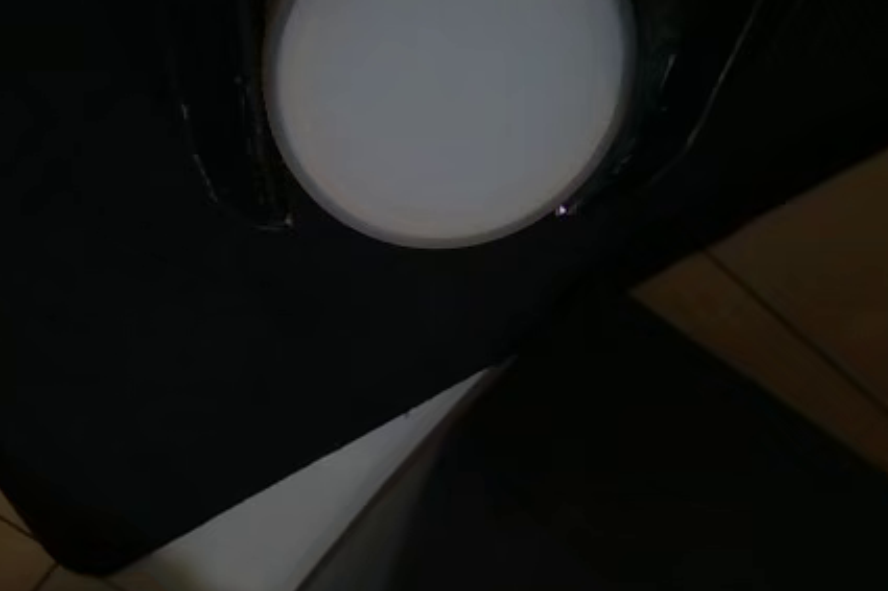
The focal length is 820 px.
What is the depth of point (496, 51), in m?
0.071
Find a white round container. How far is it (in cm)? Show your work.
Pixel: (448, 67)
Opposite edges: (266, 26), (634, 26)
Apparent size = 634 − 266 = 368 px
Real size ≈ 3.1 cm
Distance from the camera = focal length × real size ÷ apparent size = 820 × 3.1 ÷ 368 = 6.9 cm
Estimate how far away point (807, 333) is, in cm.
77.6
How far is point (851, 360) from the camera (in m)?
0.791
